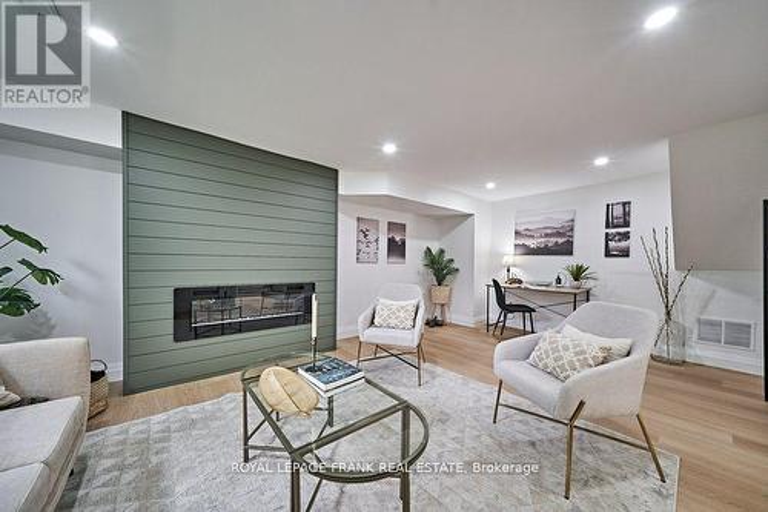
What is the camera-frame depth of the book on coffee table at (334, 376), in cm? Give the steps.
Opposite edges: (297, 369), (364, 377)
True size parallel to the image plane ≈ 39.0 cm
Size in pixels = √((364 − 297)² + (377 − 369)²) = 67 px
Focal length ≈ 280 px
Depth = focal length × true size ÷ size in pixels = 280 × 39.0 ÷ 67 = 163.0 cm
